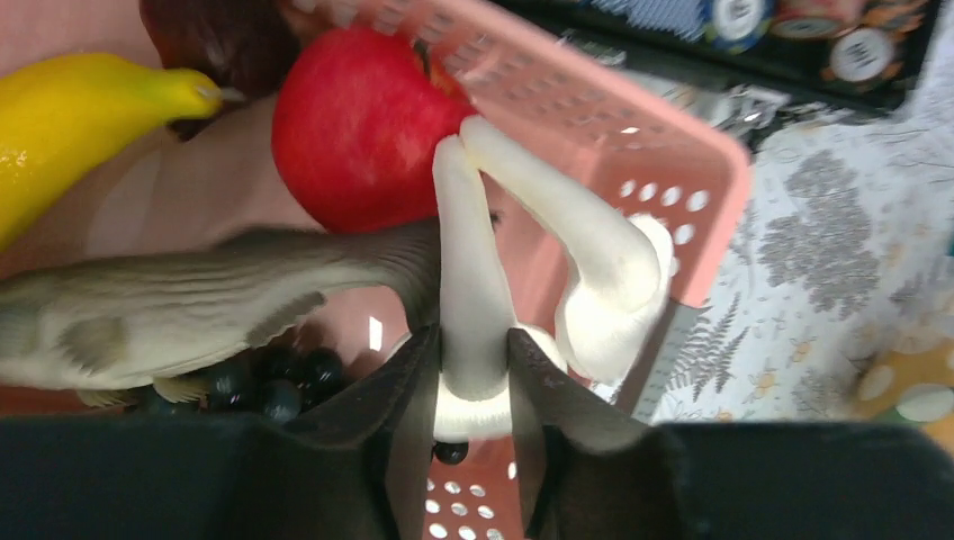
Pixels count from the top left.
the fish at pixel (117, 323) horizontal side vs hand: left
